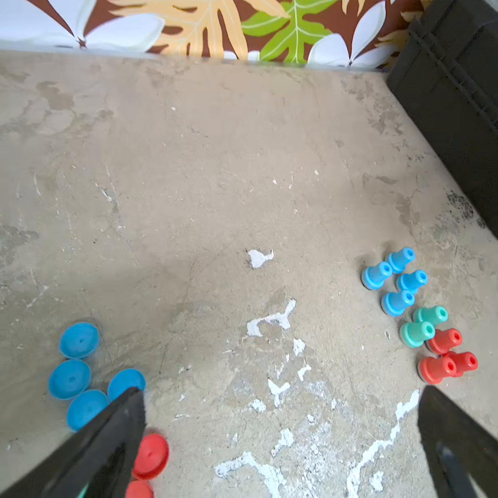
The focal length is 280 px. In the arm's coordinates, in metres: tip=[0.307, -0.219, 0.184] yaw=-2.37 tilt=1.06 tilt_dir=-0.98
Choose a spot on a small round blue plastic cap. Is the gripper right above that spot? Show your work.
Small round blue plastic cap: at (78, 345)
Going straight down, the gripper lands at: (219, 419)
Error right in the picture ≈ -0.117 m
Error up in the picture ≈ 0.046 m
Picture right, in the arm's axes = (cos(yaw), sin(yaw)) = (cos(-2.37), sin(-2.37)) = (-0.717, -0.697)
Picture up, in the arm's axes = (-sin(yaw), cos(yaw)) = (0.697, -0.717)
Move = error right × picture right + error up × picture up = -0.117 × (-0.717, -0.697) + 0.046 × (0.697, -0.717) = (0.116, 0.049) m
New position = tip + move = (0.307, -0.219) + (0.116, 0.049) = (0.423, -0.170) m
Distance to move = √(0.116² + 0.049²) = 0.126 m
Lined up (within 0.02 m)? 0.126 ≥ 0.02, so no
